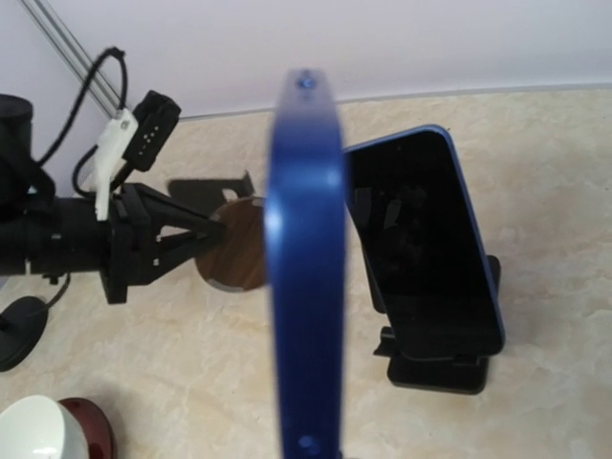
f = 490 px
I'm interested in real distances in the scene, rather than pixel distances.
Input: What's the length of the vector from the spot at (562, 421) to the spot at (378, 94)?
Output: Approximately 18.4 inches.
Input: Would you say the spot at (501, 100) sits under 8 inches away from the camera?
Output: No.
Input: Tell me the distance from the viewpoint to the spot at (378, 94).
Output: Approximately 24.7 inches.
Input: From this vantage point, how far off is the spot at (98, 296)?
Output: Approximately 22.5 inches.
